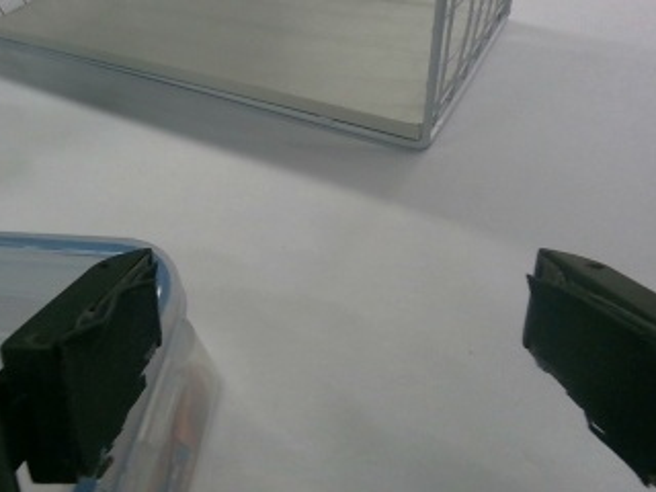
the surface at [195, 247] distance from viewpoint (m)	0.21
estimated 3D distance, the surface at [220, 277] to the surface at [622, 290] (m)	0.16
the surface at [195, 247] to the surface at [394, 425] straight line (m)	0.12
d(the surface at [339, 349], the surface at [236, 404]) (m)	0.04
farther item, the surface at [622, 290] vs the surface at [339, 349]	surface at [339, 349]
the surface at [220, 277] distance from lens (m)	0.20
